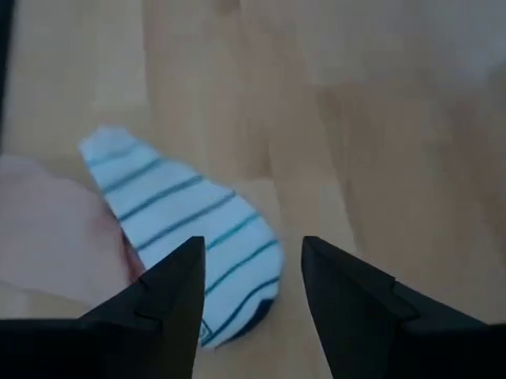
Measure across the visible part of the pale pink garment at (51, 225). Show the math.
Real size ≈ 7.8 cm
Endpoints: (27, 289), (69, 180)
Size in pixels = √((69 - 27)² + (289 - 180)²) = 117 px
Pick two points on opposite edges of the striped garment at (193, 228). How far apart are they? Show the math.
Real size ≈ 14.0 cm
Endpoints: (121, 128), (259, 319)
Size in pixels = √((259 - 121)² + (319 - 128)²) = 236 px
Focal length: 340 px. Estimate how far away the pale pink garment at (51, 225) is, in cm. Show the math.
Depth = focal length × real size / size in pixels = 340 × 7.8 / 117 = 22.7 cm
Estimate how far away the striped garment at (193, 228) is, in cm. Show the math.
Depth = focal length × real size / size in pixels = 340 × 14.0 / 236 = 20.2 cm
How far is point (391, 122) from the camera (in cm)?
24.5
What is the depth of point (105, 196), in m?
0.191
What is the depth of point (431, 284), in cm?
20.6
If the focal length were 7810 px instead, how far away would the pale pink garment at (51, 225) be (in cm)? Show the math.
Depth = focal length × real size / size in pixels = 7810 × 7.8 / 117 = 520.7 cm
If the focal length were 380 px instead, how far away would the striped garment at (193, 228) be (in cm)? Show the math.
Depth = focal length × real size / size in pixels = 380 × 14.0 / 236 = 22.5 cm
